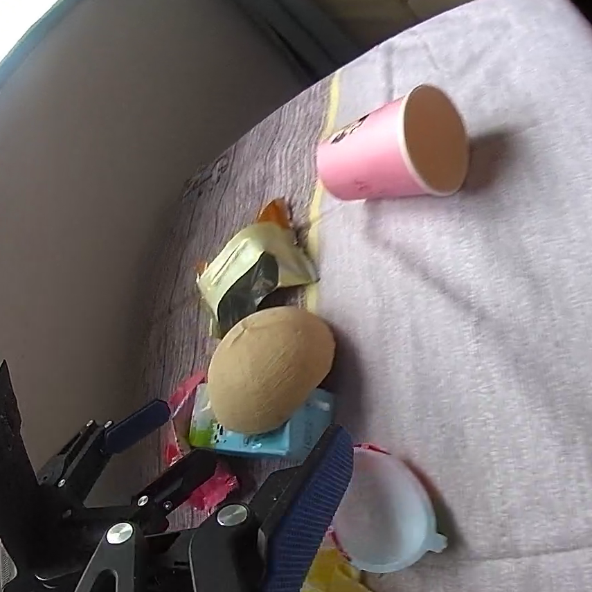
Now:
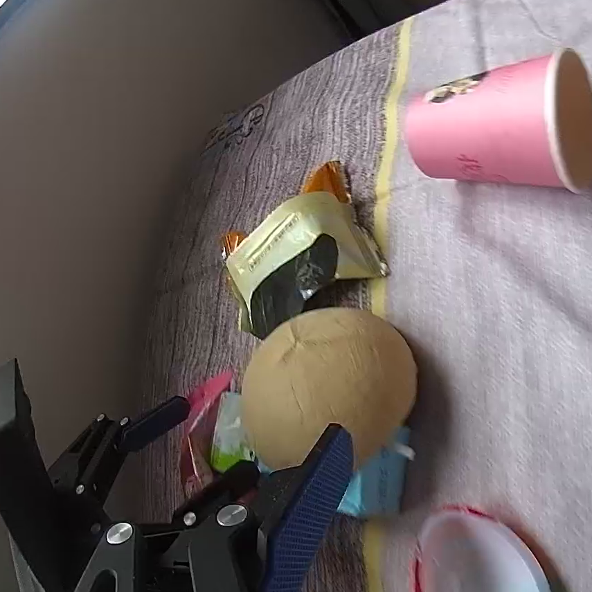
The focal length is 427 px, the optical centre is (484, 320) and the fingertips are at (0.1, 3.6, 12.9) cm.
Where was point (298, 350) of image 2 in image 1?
[244, 335]
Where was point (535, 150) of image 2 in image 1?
[401, 170]
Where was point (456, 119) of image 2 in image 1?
[347, 153]
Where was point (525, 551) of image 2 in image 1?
[414, 479]
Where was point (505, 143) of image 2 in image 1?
[379, 167]
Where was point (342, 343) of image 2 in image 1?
[274, 326]
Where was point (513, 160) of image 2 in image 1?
[389, 179]
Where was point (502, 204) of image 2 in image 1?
[396, 214]
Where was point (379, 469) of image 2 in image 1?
[304, 421]
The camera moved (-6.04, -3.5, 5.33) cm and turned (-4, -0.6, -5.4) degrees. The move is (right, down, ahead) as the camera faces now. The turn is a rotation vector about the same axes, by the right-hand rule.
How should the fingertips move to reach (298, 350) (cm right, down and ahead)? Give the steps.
Same point in image 1: (244, 335)
Lens distortion: significant, but it mostly cancels in the depth
With the camera's turn undone = (244, 335) rotated by (4, 0.6, 5.4) degrees = (250, 283)
Disparity in y = 283 − 350 = -67 px
Pixels from centre = 283 − 320 = -37 px
Depth = (focal length × move down − pixels from centre × move ahead) ÷ disparity = (427 × (-3.5) − (-37) × 5.33) ÷ (-67) = (-1494.5 − (-197.21)) ÷ (-67) = -1297.29 ÷ (-67) = 19.4 cm
Right of the camera ≈ -9.0 cm
Down from the camera ≈ 1.5 cm
From the fingertips = (right, down, depth) − fingertips = (-9.0, 1.5, 19.4) − (0.1, 3.6, 12.9) = (-9.1, -2.1, 6.5) cm
Between the fingers? no
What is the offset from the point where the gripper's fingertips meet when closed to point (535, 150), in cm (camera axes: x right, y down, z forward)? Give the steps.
Same point in image 1: (401, 170)
Lens distortion: too large to triangulate
Estimated depth ≈ 17.3 cm
Right of the camera ≈ 2.2 cm
Down from the camera ≈ -7.3 cm
From the fingertips = (right, down, depth) − fingertips = (2.2, -7.3, 17.3) − (0.1, 3.6, 12.9) = (2.1, -10.9, 4.4) cm
Between the fingers? no
